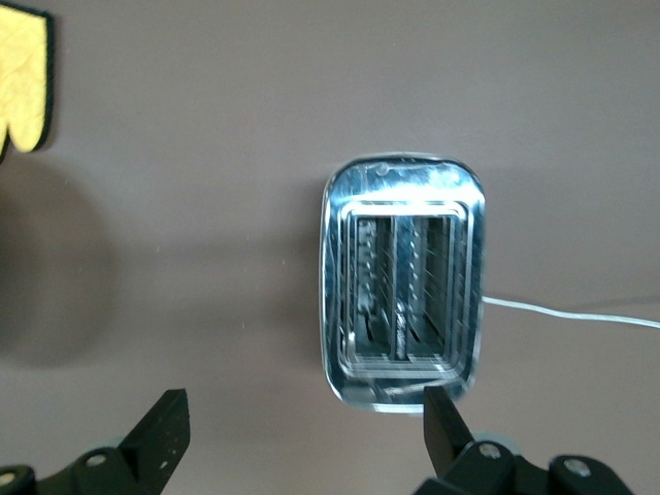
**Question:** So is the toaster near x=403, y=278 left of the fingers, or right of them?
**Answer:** Easy: right.

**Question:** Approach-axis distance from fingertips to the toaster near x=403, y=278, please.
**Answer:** About 211 millimeters.

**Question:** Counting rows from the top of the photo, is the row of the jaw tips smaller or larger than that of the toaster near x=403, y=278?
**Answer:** The row number is larger for the jaw tips.

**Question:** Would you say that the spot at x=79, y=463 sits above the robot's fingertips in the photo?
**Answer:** No.

